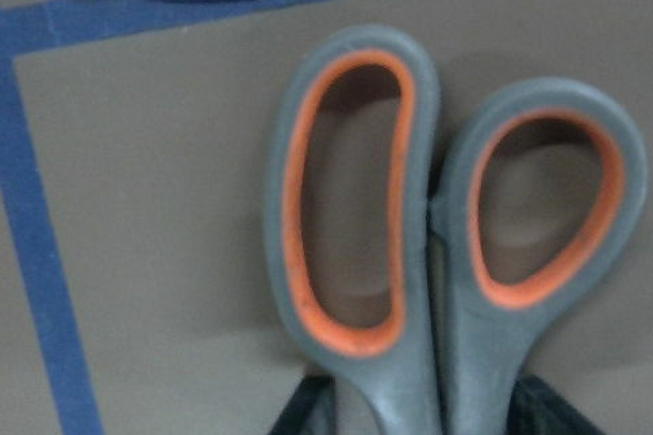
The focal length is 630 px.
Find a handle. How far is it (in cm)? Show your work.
Position in the image: (387, 358)
Opposite edges: (268, 263), (425, 262)
Apparent span = √((425 - 268)² + (263 - 262)²) = 157 px
Actual span ≈ 3.4 cm
Depth = focal length × actual span / apparent span = 630 × 3.4 / 157 = 13.6 cm
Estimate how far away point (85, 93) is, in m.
0.137
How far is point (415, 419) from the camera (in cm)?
13.7
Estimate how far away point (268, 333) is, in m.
0.145
